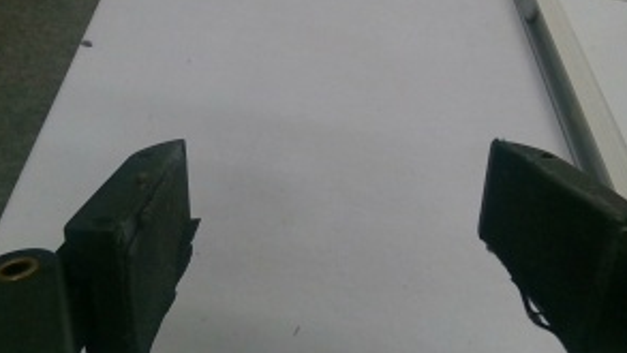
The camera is 14.3 cm above the table.
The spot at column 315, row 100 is 0.0 cm above the table.
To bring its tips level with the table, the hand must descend 5.2 cm.
